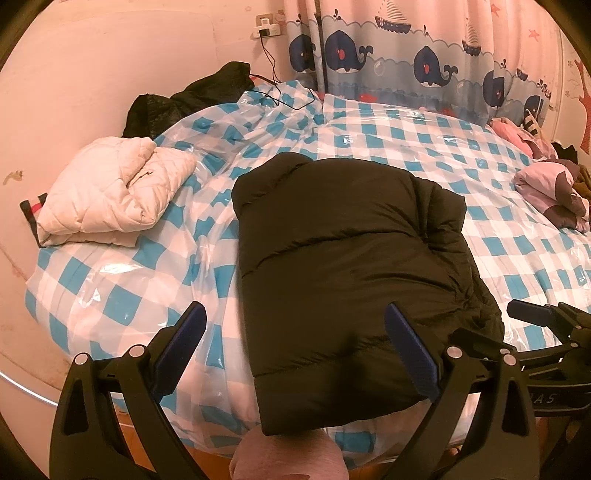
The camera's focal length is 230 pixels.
1. Give the depth of point [463, 293] relative to the camera.
18.3 cm
2. how far is point [418, 189] from point [185, 198] in real life
42.9 cm
3. dist point [456, 286] to point [160, 107]?
77.1 cm
4. Is it point [456, 286] or point [160, 107] that's farther from the camera?
Point [160, 107]
5. Distance of point [185, 198] from the lens?
44.1 cm
6. Which is further into the scene, point [362, 86] or point [217, 350]?
Point [362, 86]
7. Point [418, 189] closer than 42 cm to the lens? Yes or no?
Yes
